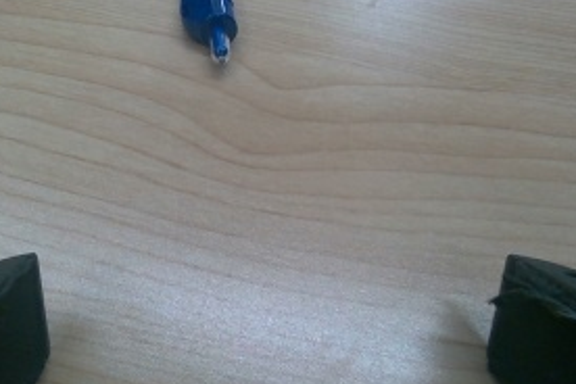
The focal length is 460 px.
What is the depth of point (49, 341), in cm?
9.7
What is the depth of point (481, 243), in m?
0.110
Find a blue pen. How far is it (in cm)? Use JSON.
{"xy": [203, 19], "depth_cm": 13.2}
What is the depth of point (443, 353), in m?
0.098
